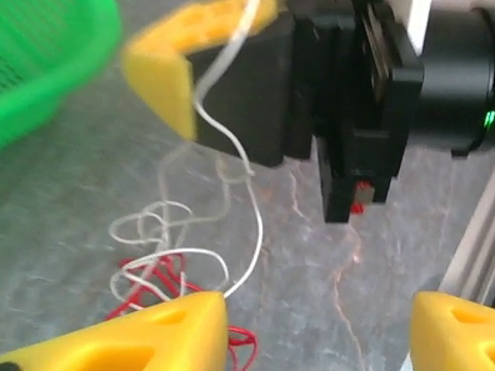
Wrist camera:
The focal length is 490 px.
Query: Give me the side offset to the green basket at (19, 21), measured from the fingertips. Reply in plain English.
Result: The lateral move that lines the hand up with the green basket is 0.224 m to the left.
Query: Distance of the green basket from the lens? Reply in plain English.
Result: The green basket sits 0.365 m from the camera.
